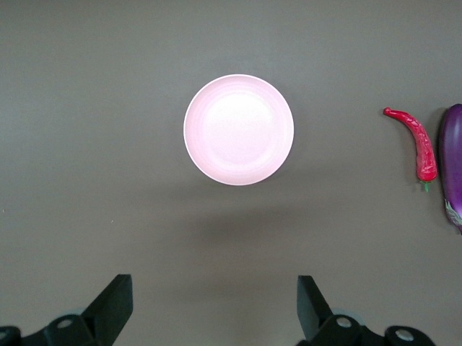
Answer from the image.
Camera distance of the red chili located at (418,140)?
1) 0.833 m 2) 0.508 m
2) 0.508 m
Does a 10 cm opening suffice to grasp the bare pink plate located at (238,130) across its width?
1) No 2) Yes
1) No
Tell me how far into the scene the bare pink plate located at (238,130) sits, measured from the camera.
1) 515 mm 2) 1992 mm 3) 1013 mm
1) 515 mm
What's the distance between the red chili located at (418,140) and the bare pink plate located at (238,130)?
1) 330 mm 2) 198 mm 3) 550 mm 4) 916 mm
1) 330 mm
